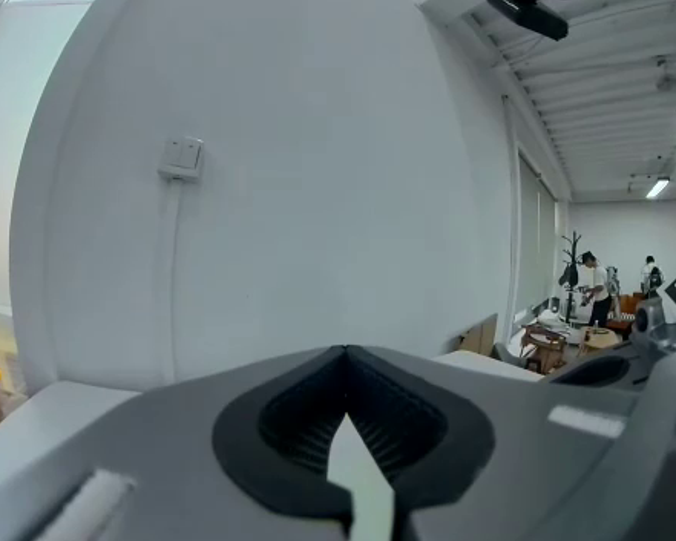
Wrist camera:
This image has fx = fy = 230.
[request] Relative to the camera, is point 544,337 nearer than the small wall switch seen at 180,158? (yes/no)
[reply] no
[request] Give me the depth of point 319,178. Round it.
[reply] 59 centimeters
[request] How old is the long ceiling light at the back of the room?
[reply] Can't tell from the photo
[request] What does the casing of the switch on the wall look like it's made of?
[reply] Probably plastic
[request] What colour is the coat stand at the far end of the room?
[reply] The coat stand looks black.
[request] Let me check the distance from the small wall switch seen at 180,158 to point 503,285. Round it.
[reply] 181 centimeters
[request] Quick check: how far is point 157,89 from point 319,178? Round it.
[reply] 46 centimeters
